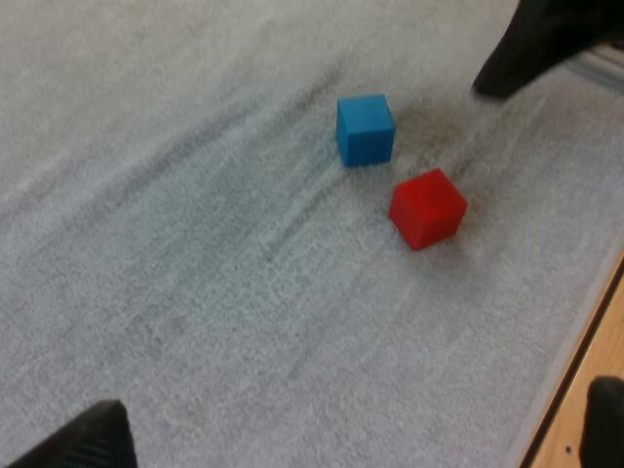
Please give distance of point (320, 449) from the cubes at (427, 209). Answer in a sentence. The segment joining point (320, 449) and the cubes at (427, 209) has a length of 17.4 centimetres.
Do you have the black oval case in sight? No.
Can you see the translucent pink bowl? No.
